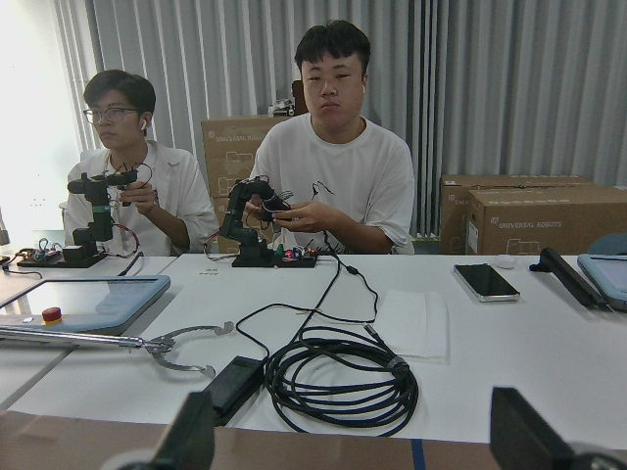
How far back from the lens is point <381, 36>?
Answer: 2.96 meters
Give an estimate of the distance between point <478, 152> and point <366, 343>.
Answer: 2.73 meters
Estimate how far from the lens point <287, 15> is.
Answer: 2.96 meters
Between point <366, 343> and point <405, 51>, what's closest to the camera?
Answer: point <366, 343>
Where along the depth axis is point <515, 176>, counting from the camera?
Answer: 3.08 meters
If I'm looking through this camera, how far away is point <478, 152>?
Answer: 3.15 meters
